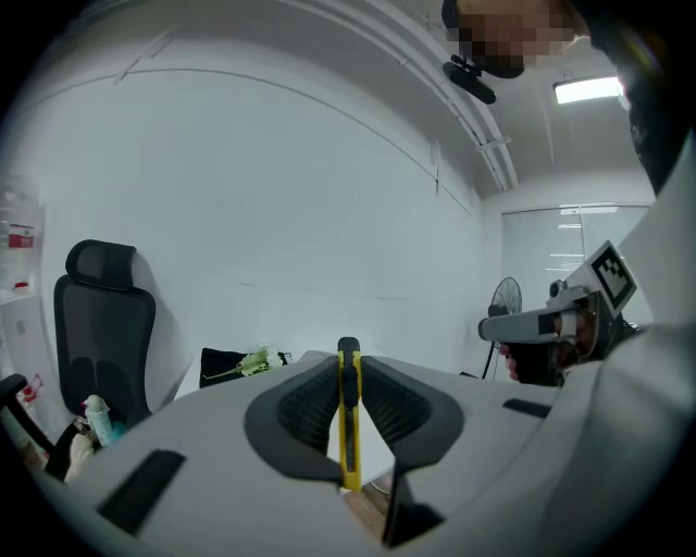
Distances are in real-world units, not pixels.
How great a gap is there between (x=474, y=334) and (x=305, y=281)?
219.3 cm

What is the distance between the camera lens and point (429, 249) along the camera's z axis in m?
1.180

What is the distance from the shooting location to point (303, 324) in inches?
28.88

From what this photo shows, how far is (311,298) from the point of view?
74.6 centimetres

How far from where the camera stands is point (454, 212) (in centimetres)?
138.1

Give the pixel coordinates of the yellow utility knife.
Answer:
(349, 430)

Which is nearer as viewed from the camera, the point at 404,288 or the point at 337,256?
the point at 337,256

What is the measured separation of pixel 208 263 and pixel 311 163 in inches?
25.14

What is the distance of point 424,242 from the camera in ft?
3.761

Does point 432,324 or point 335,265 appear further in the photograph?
point 432,324

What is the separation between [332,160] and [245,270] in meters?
0.682

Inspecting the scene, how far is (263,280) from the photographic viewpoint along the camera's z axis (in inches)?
24.92

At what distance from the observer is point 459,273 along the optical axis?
4.819 ft

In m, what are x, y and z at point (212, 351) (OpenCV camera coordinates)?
(-0.529, 0.288, 0.505)

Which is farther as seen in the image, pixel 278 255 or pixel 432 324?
pixel 432 324

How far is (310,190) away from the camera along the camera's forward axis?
702 millimetres

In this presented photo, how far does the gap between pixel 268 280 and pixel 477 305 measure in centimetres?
236.0

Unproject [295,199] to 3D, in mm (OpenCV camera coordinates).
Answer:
(-233, -353, 671)
